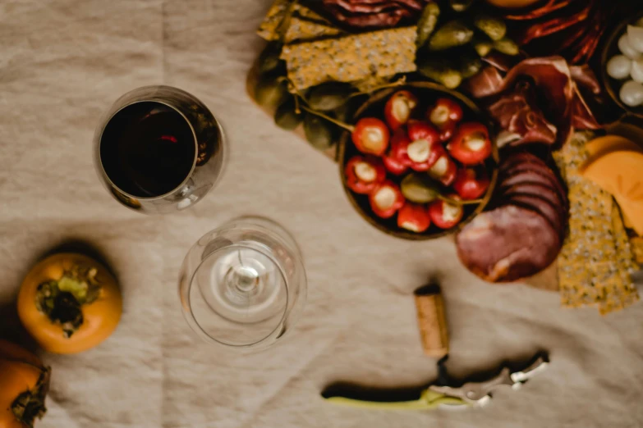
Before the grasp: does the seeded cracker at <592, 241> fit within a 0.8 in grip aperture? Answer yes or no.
No.
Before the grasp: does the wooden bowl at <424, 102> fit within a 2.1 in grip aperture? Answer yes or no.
No.
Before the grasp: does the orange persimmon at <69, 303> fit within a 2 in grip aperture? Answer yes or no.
No.
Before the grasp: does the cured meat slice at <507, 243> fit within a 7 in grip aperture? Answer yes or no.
Yes.
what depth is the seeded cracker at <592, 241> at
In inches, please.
Approximately 19.7 in.
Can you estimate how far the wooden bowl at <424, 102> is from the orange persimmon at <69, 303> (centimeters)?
29.1 cm or so.
